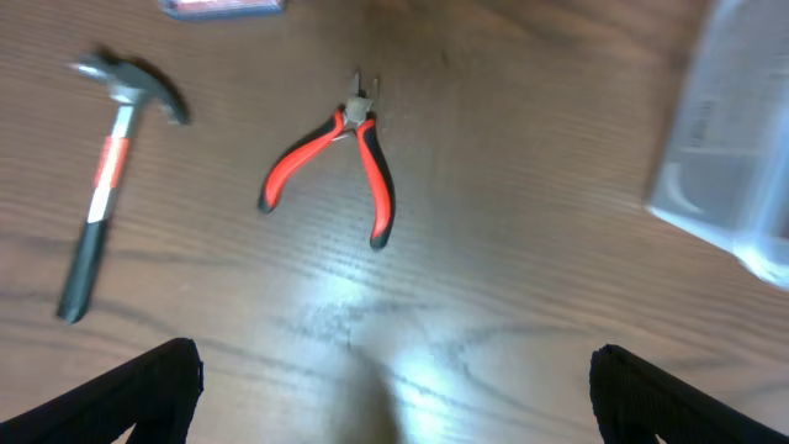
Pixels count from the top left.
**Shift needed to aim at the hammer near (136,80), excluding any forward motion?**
15.9cm left, 4.3cm up

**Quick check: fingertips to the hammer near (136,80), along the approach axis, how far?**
18.4cm

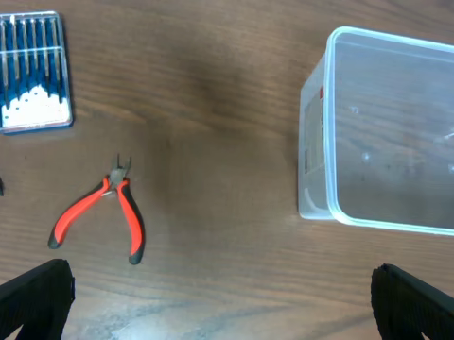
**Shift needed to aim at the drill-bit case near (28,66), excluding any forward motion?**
20.7cm left, 2.9cm up

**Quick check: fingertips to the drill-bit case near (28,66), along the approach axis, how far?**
26.6cm

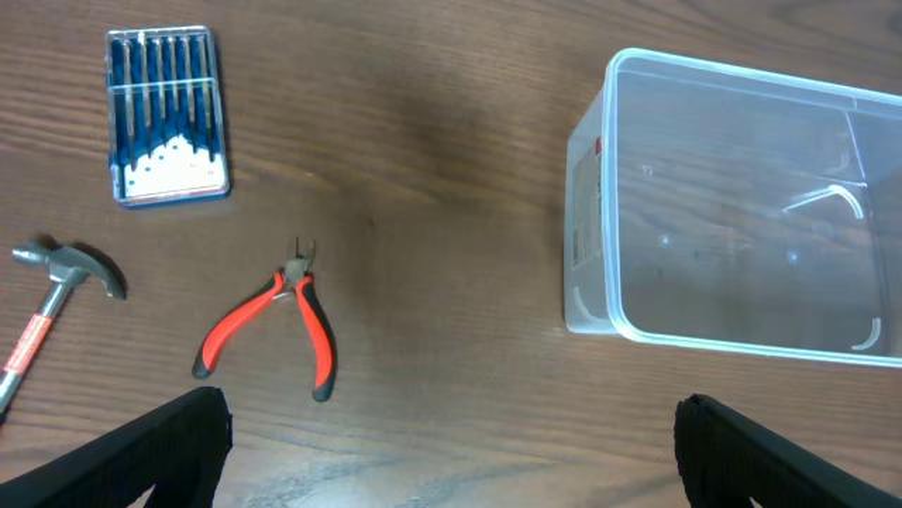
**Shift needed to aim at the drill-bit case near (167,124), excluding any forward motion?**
20.5cm left, 1.3cm up

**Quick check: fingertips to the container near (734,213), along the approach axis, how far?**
28.9cm

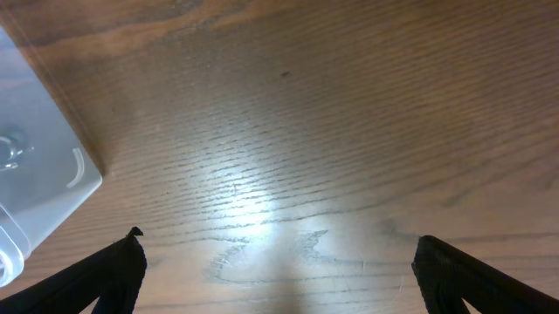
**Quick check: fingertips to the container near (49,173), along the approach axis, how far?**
13.9cm

